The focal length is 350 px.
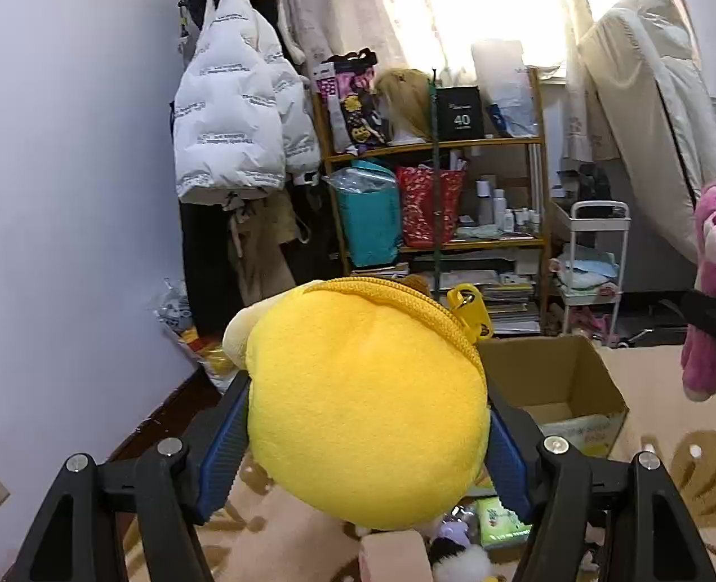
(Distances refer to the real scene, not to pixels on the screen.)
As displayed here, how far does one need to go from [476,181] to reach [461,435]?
1127mm

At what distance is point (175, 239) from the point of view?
1.135 metres

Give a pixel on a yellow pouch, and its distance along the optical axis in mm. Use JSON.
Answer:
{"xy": [368, 414], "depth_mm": 85}

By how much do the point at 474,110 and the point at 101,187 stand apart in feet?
3.884

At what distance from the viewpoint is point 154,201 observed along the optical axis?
1.044m

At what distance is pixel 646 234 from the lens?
3.512 ft

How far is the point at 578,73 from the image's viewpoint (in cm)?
83.7

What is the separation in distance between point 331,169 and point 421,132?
1.008 ft

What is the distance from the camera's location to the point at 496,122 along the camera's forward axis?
92.8cm

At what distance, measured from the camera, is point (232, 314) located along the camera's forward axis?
1062 mm

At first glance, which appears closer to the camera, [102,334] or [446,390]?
[446,390]

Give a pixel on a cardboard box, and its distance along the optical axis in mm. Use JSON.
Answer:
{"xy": [565, 386], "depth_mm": 383}

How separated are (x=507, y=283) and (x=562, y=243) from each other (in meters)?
0.242

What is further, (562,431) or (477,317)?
(562,431)

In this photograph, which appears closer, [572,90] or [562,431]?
[562,431]

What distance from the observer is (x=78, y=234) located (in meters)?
0.790

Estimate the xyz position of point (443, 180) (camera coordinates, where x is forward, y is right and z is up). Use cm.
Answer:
(98.2, 25.5, 33.1)

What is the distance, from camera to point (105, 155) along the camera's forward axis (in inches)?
33.20

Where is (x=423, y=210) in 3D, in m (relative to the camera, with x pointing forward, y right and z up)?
(1.033, 0.201, 0.244)
